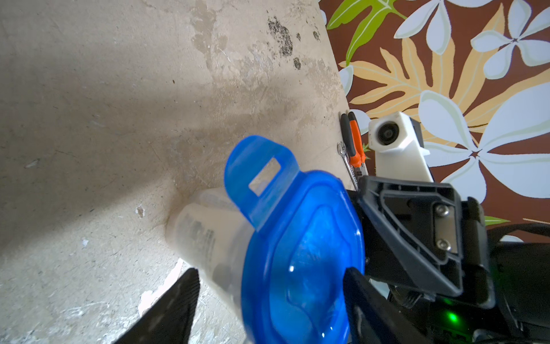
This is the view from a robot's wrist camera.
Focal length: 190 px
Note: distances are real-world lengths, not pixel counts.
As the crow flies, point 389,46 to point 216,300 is 51.8 centimetres.
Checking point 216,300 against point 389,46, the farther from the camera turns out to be point 389,46.
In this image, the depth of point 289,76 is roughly 31.3 centimetres.
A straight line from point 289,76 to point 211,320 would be 32.1 centimetres long.
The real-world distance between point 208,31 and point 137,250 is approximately 22.7 centimetres.
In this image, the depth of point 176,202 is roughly 18.6 centimetres.
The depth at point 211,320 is 19.9 centimetres.
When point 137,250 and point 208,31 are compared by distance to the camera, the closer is point 137,250.
